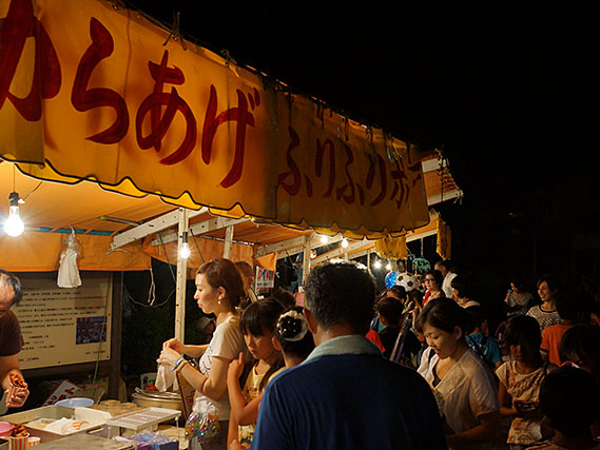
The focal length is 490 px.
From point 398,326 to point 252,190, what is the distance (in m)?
3.72

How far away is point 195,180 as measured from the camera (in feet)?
8.73

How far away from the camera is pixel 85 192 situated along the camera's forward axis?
4.82 meters

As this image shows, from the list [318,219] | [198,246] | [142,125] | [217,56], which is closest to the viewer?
[142,125]

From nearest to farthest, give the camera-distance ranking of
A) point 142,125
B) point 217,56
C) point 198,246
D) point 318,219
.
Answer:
point 142,125, point 217,56, point 318,219, point 198,246

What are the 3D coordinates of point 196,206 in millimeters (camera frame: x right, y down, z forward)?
(-599, -110, 2839)

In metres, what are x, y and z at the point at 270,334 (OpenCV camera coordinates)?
(-0.19, 0.72, 3.22)

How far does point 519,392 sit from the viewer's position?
3683 millimetres

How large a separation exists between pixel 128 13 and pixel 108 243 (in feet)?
17.6

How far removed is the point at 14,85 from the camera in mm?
1913

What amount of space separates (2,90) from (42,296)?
581 cm

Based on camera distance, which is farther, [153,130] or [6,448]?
[6,448]

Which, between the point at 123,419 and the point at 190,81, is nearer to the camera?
the point at 190,81

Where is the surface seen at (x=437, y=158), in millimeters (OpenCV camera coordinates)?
(1972, -956, 7016)

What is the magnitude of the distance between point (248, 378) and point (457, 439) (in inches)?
56.6

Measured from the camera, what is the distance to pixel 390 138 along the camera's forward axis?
4.74m

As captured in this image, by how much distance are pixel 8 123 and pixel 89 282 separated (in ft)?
20.2

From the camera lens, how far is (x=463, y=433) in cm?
289

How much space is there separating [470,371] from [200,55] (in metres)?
2.53

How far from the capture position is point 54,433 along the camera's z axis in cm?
388

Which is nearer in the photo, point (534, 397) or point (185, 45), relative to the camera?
point (185, 45)

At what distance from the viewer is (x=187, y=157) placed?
2618mm

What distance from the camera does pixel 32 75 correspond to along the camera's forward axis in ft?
6.43
